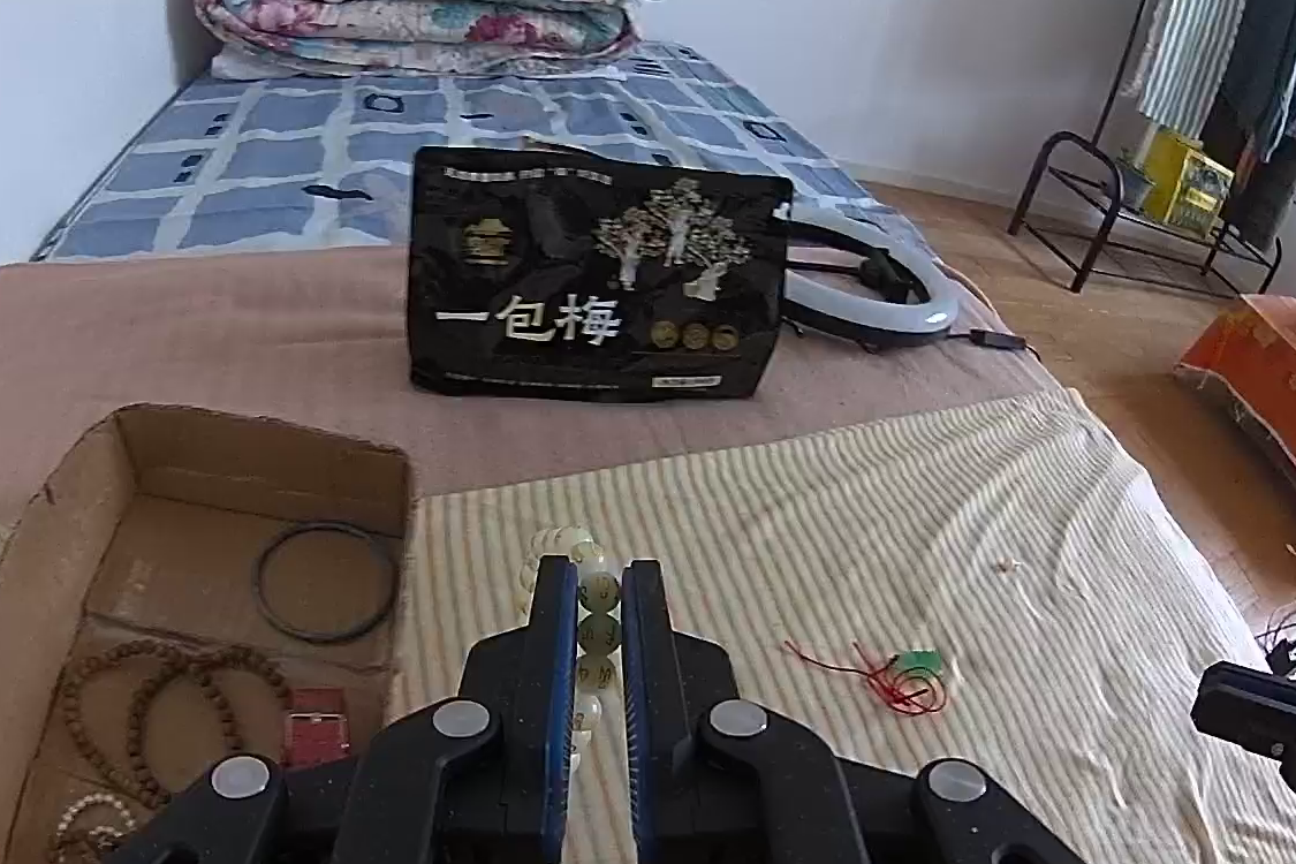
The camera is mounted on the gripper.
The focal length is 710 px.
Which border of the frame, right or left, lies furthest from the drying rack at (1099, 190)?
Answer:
left
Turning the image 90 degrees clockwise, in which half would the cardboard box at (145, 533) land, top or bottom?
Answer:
top
